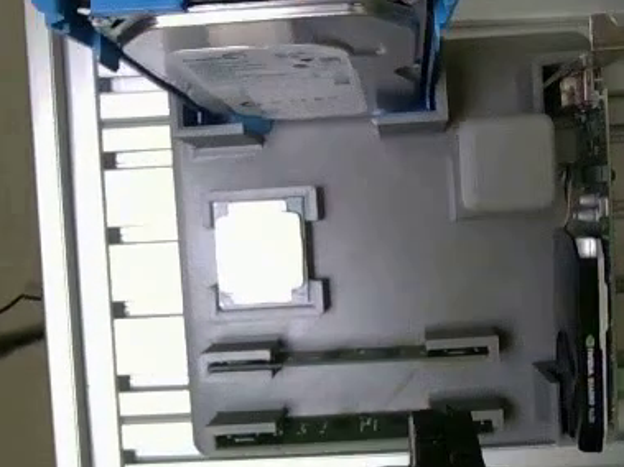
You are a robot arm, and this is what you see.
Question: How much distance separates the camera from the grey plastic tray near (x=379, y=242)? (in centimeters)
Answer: 33.0 centimeters

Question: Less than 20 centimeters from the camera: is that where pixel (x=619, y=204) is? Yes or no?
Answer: no

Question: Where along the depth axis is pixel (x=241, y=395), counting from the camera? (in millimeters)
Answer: 341 millimeters

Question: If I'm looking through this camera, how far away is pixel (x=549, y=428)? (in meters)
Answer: 0.320 meters

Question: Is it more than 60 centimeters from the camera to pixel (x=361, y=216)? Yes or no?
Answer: no

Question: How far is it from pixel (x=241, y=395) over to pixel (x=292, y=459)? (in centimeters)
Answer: 4.5 centimeters

